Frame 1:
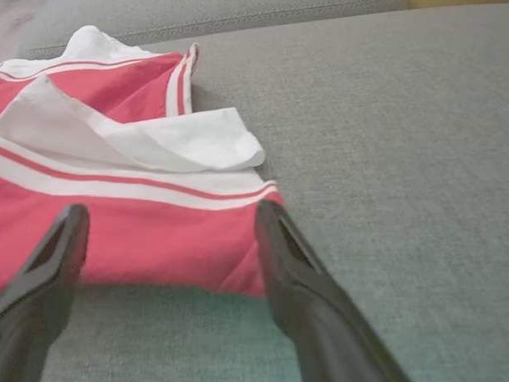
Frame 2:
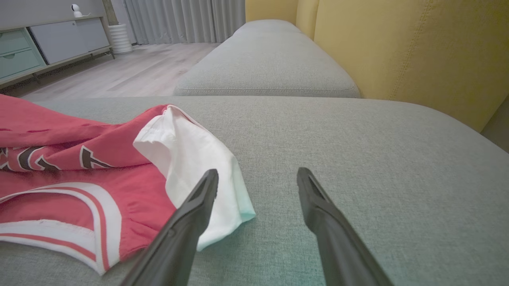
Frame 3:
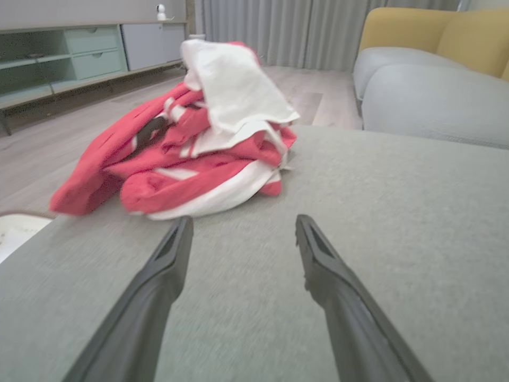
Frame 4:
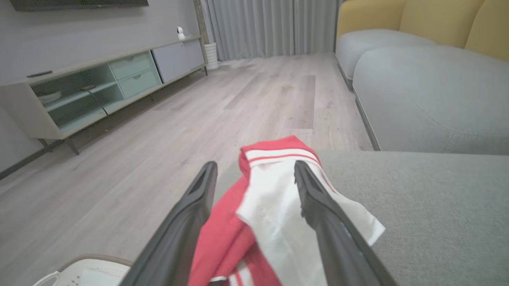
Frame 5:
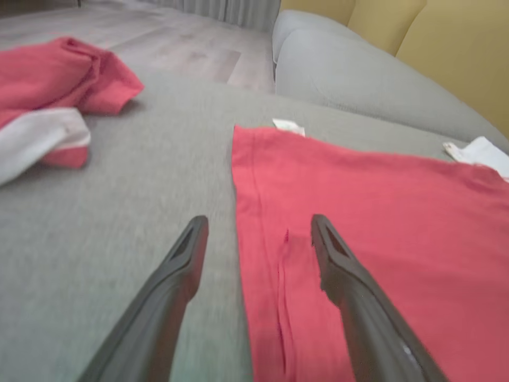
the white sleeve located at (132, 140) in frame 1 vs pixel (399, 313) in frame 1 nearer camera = Pixel (399, 313) in frame 1.
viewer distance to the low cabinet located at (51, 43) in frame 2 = 67.4in.
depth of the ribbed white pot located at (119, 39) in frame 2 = 103.5in.
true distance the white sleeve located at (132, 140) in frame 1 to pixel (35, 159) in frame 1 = 1.9in.
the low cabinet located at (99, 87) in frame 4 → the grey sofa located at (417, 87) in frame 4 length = 72.9in.
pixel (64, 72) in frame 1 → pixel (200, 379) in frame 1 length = 9.2in.
